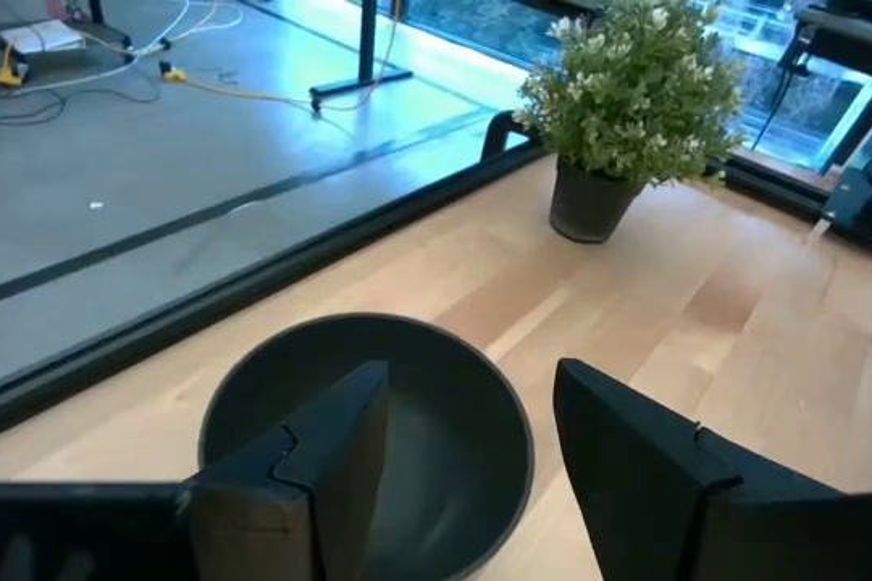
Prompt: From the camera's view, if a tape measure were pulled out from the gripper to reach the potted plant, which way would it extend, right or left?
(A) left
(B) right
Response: (B) right

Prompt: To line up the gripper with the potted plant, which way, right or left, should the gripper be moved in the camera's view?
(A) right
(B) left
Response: (A) right

